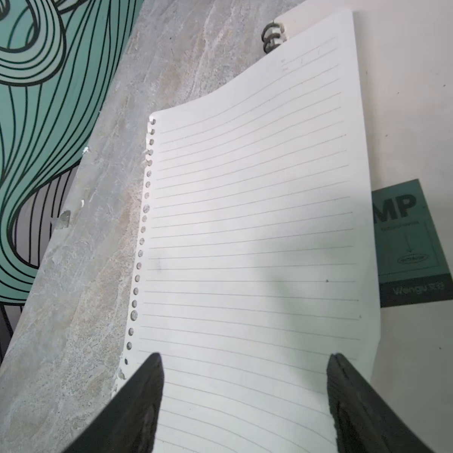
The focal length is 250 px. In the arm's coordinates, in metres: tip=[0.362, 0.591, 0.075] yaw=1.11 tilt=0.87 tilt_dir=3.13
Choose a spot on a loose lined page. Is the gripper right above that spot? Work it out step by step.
Loose lined page: pixel (245, 236)
Going straight down, the gripper lands at: (289, 348)
Error right in the image ≈ -0.026 m
Error up in the image ≈ 0.063 m
Image right, in the arm's axes = (cos(yaw), sin(yaw)) = (cos(1.11), sin(1.11)) = (0.445, 0.896)
Image up, in the arm's axes = (-sin(yaw), cos(yaw)) = (-0.896, 0.445)
Move = error right × image right + error up × image up = -0.026 × (0.445, 0.896) + 0.063 × (-0.896, 0.445) = (-0.068, 0.005) m
New position = tip + move = (0.362, 0.591) + (-0.068, 0.005) = (0.294, 0.596) m
Length of the move = √((-0.068)² + 0.005²) = 0.068 m
Lined up (within 0.02 m)? 0.068 ≥ 0.02, so no
